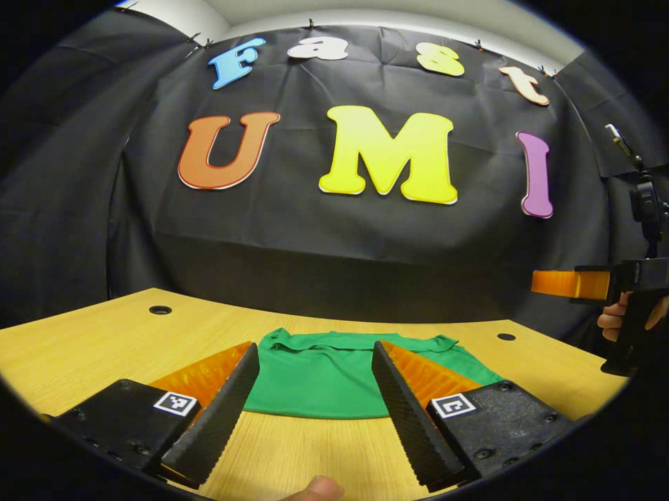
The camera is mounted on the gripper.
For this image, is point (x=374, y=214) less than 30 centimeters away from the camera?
no
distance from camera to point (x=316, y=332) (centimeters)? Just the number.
42.1
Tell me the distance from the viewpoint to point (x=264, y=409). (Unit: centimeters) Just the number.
17.1
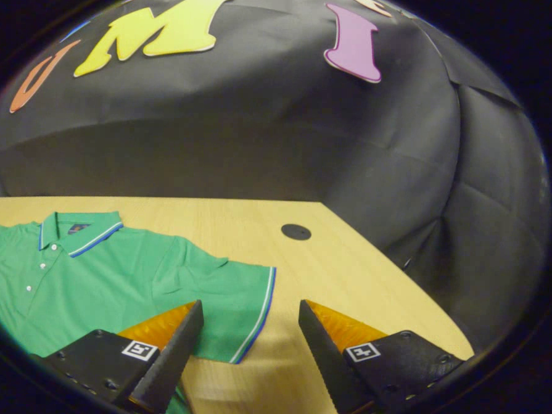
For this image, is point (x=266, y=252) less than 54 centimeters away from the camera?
yes
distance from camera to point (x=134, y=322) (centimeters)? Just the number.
11.0
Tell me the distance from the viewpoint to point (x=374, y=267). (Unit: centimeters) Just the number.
27.3
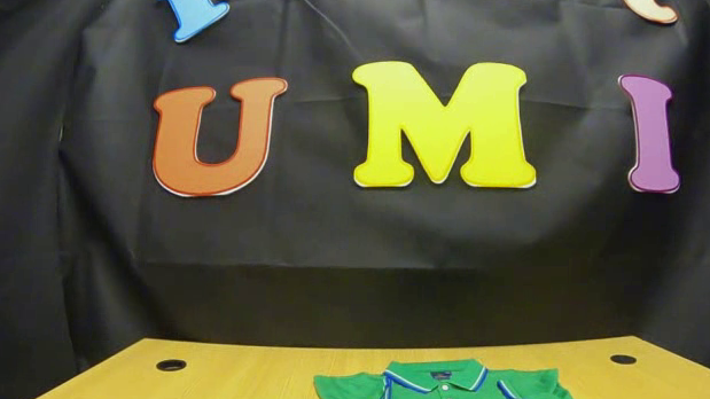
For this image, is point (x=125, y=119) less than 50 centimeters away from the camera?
no
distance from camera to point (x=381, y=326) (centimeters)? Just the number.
63.5
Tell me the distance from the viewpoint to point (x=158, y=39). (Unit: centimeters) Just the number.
73.1
